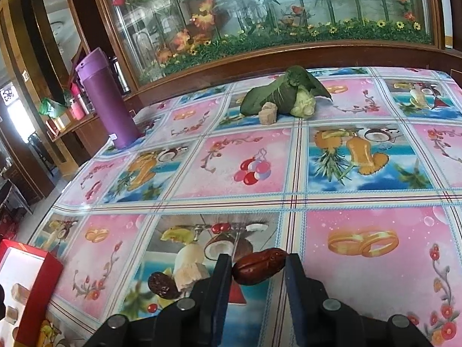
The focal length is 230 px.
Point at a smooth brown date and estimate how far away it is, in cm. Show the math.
Pixel: (254, 268)
Edges: (255, 252), (265, 280)
Apparent size = √((265 - 255)² + (280 - 252)²) = 30 px
Real size ≈ 1.5 cm
Depth = focal length · real size / apparent size = 230 · 1.5 / 30 = 11.5 cm
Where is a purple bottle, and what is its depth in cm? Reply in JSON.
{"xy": [94, 72], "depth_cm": 30.5}
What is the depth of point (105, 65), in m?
0.317
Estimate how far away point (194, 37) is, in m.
0.982
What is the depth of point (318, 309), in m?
0.076
